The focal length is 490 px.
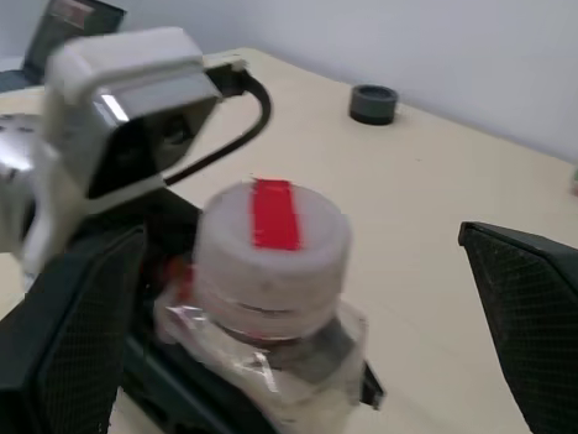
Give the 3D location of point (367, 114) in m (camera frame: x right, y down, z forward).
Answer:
(0.107, -0.141, 0.671)

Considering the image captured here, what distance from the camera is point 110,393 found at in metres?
0.08

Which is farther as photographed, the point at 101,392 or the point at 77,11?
the point at 77,11

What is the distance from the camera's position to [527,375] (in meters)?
0.08

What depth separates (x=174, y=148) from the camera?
0.524 feet

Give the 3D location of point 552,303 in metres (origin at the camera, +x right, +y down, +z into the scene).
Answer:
(0.040, 0.013, 0.077)

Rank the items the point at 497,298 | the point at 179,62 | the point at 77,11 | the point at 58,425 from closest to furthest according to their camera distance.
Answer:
the point at 58,425 < the point at 497,298 < the point at 179,62 < the point at 77,11

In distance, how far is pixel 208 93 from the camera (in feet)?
0.48

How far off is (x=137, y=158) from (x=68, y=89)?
0.098 ft

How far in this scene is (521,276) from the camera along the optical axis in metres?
0.09

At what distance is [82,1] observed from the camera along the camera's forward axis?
1016 millimetres

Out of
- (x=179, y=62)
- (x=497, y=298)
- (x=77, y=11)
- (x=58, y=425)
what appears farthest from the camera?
(x=77, y=11)

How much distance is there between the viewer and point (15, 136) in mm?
220

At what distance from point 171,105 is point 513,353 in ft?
0.34

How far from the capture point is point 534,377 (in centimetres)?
8.2

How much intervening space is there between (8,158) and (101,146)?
0.337 feet

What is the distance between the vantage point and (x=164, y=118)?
0.460 feet

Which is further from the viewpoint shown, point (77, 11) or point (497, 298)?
point (77, 11)

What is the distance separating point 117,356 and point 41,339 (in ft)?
0.08

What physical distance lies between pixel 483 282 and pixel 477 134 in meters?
0.64

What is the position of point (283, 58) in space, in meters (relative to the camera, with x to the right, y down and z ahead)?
(-0.010, -0.290, 0.883)
